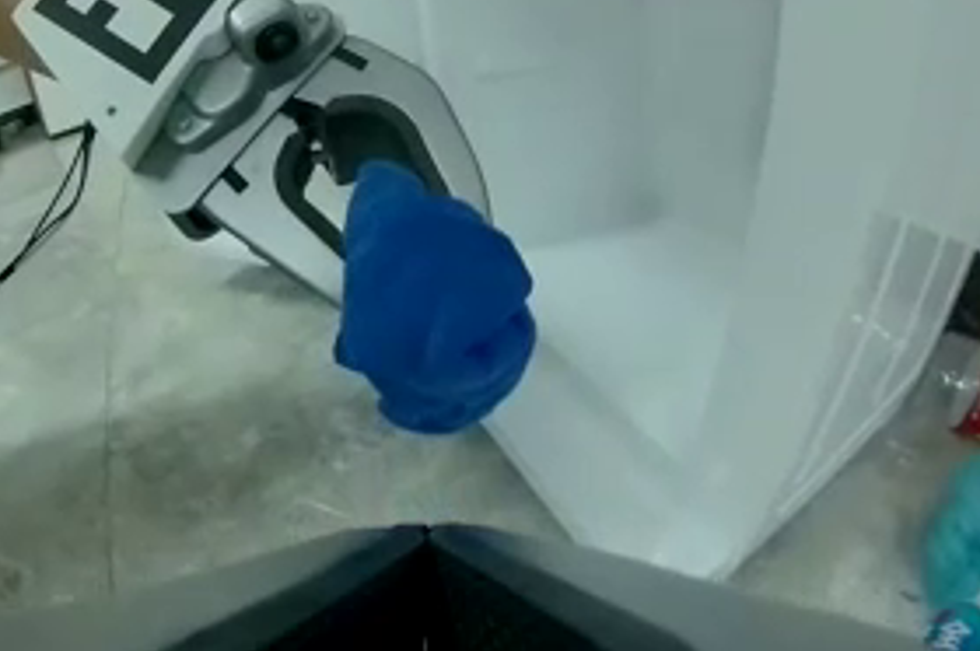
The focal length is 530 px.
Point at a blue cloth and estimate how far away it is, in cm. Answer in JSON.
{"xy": [435, 327], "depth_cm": 16.2}
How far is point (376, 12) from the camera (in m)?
0.32
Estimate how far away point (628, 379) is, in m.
0.31
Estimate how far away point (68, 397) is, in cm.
44.5
